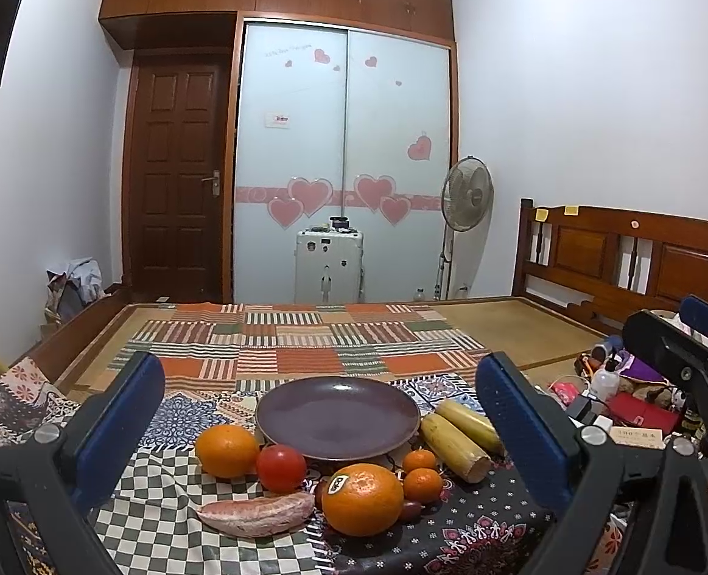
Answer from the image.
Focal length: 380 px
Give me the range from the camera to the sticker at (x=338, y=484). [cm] About 27.1 cm.
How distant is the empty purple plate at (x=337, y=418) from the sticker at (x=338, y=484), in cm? About 17.4 cm.
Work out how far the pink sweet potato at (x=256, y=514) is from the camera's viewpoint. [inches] About 10.2 in.
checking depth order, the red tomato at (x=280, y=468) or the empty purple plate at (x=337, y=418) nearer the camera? The red tomato.
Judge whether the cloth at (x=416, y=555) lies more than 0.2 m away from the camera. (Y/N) Y.
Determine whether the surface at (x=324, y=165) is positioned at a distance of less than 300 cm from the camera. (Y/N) Y.
